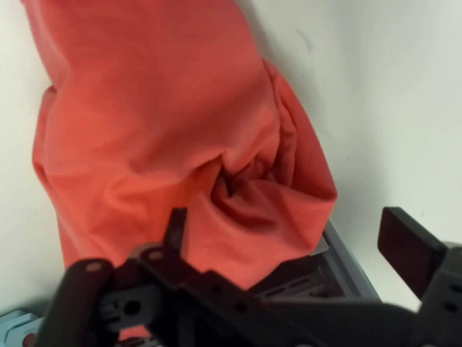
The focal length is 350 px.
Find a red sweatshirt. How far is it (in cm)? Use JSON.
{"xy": [139, 111], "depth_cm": 18.4}
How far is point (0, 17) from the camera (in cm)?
19.0
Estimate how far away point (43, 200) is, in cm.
27.9
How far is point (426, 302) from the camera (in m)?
0.087
